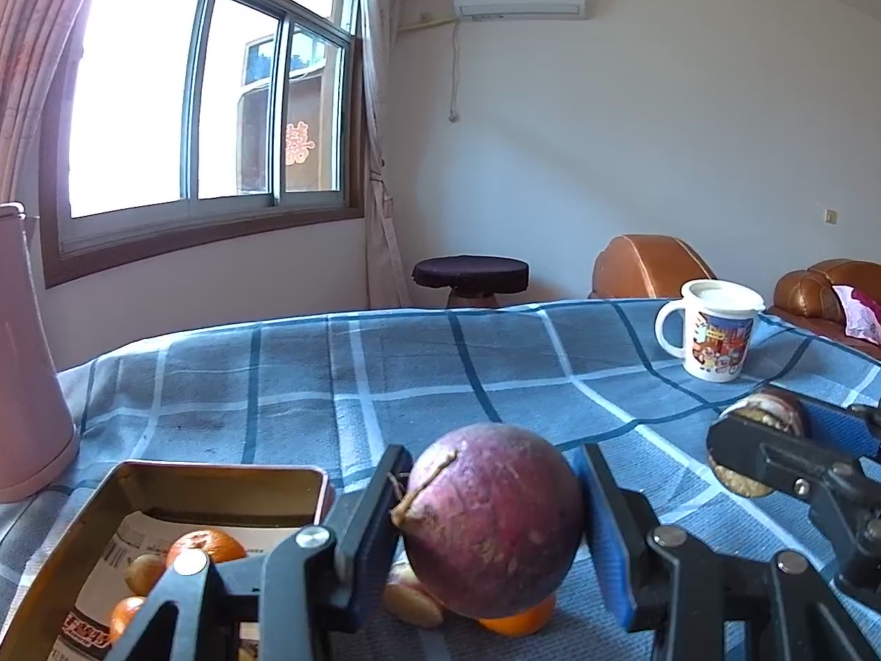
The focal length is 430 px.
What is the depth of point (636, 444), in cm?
31.6
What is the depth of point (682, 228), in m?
2.281
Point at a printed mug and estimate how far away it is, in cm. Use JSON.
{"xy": [722, 311], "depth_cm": 39.7}
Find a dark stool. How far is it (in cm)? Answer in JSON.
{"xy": [474, 279], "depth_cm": 207.2}
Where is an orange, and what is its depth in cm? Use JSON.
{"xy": [525, 623], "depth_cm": 15.0}
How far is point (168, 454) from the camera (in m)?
0.261
